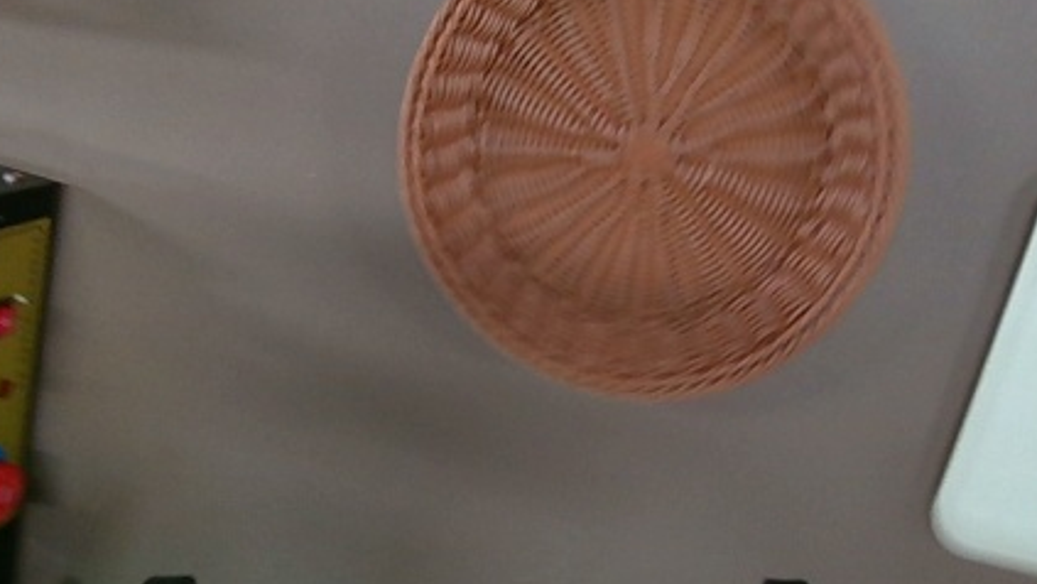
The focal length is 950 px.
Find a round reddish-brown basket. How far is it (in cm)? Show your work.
Location: (653, 133)
Endpoints: (403, 144), (905, 144)
Apparent size = 905 - 403 = 502 px
Actual size ≈ 28.9 cm
Depth = focal length * actual size / apparent size = 950 * 28.9 / 502 = 54.7 cm
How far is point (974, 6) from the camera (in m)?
0.567
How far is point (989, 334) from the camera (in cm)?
61.1
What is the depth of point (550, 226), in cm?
61.1
